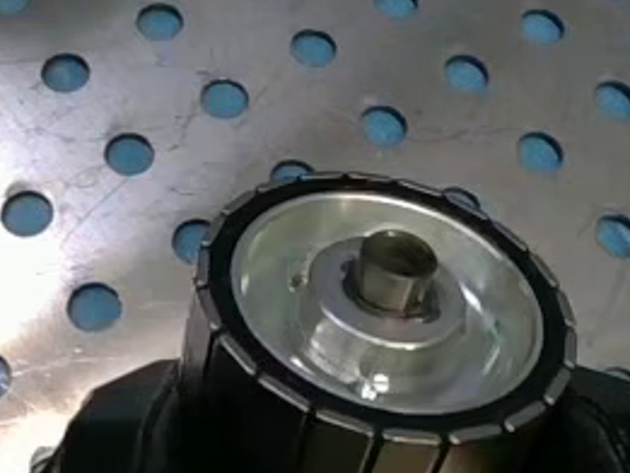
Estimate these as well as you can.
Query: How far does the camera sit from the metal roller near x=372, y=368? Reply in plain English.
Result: Its depth is about 8.3 centimetres.
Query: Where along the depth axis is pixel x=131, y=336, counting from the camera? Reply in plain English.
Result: I'd say 10.8 centimetres.
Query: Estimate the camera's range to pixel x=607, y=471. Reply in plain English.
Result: The depth is 7.8 centimetres.
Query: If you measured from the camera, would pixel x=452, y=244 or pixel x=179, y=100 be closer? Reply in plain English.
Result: Pixel x=452, y=244 is in front.
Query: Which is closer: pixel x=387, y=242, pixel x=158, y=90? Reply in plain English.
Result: Pretty sure it's pixel x=387, y=242.
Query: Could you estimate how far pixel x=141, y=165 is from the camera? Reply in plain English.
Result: Looks like 11.9 centimetres.
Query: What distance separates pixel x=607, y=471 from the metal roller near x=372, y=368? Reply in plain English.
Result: approx 2.1 centimetres
